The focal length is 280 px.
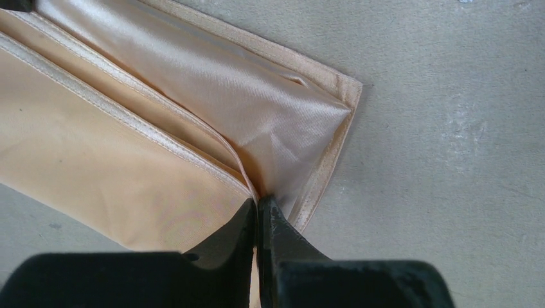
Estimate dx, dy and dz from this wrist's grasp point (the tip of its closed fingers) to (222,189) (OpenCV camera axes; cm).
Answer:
(-2.3, -0.6, 0.9)

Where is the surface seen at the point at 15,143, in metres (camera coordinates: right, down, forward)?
(-0.167, -0.009, 0.175)

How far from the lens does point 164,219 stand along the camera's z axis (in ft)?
0.580

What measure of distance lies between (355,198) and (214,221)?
0.085 metres

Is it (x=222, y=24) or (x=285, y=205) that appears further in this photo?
(x=285, y=205)

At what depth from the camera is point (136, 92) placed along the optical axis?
14.8 cm

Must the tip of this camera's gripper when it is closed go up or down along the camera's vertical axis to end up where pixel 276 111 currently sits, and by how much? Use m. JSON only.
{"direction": "up", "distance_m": 0.047}

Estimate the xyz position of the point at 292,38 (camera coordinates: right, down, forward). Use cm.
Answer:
(0.7, -5.5, 12.8)

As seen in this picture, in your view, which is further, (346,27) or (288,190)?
(288,190)

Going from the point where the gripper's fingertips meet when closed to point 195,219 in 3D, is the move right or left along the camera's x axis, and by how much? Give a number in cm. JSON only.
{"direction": "left", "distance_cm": 4.3}

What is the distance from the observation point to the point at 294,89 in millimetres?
131

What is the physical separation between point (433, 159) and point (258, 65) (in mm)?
98

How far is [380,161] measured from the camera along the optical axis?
0.466 ft

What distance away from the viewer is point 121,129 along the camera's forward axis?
15.7 centimetres

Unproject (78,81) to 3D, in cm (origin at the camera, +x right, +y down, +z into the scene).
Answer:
(-10.9, -4.1, 15.1)

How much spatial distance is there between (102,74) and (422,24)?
0.524 ft

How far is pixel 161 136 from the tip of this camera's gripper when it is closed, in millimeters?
67

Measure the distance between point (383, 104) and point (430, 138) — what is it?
2.9cm

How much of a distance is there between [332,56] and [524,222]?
0.426 ft

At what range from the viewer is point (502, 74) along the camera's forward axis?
4.62 inches

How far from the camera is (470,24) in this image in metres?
0.113

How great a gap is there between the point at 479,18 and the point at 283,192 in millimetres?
116

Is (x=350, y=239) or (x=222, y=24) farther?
(x=350, y=239)

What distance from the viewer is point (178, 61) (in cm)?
13.5

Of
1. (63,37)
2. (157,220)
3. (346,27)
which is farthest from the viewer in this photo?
(157,220)

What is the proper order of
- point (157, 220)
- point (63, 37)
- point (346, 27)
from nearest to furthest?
point (346, 27)
point (63, 37)
point (157, 220)

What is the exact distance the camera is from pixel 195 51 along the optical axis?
0.436 ft
